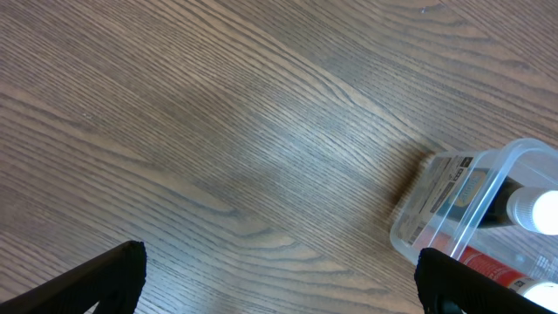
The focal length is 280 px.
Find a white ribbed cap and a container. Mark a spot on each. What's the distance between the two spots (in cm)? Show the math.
White ribbed cap: pixel (534, 201), depth ≈ 18.1 cm
Container: pixel (464, 175), depth ≈ 22.4 cm
Difference in the image plane ≈ 2.2 cm
Depth difference = 22.4 - 18.1 = 4.3 cm
Total distance = √(difference in the image plane² + depth difference²) = √(2.2² + 4.3²) = 4.8 cm
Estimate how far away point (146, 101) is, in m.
0.261
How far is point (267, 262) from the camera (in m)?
0.281
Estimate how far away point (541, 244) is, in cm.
31.2
